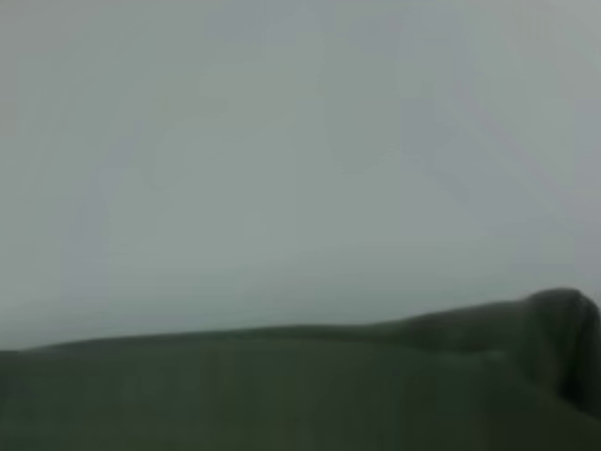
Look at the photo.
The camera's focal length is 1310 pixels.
The distance from the camera to point <221, 192> is 33 cm.
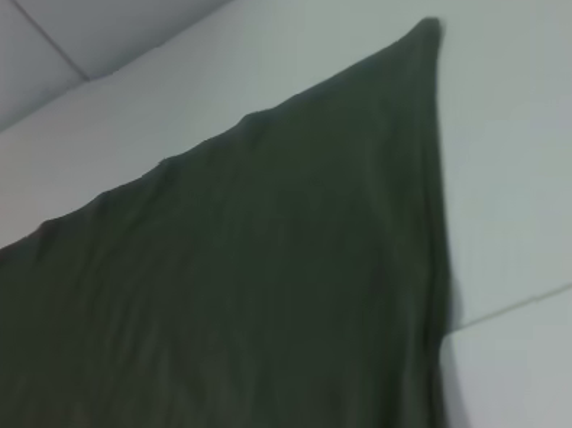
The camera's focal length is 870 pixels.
The distance from the camera to point <356, 100> is 60 cm.
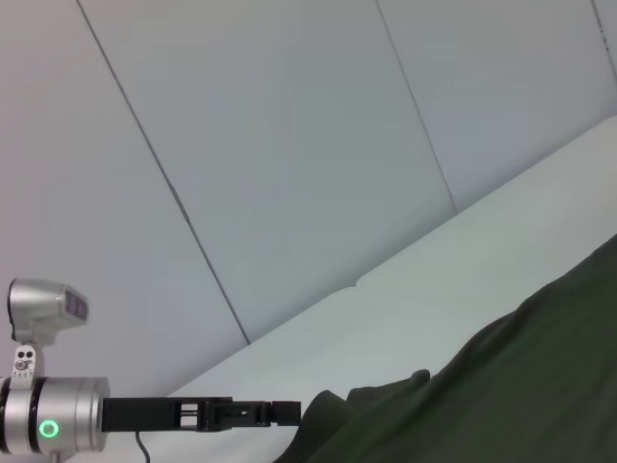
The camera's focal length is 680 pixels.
The distance from the camera to point <401, 62> is 98 cm.
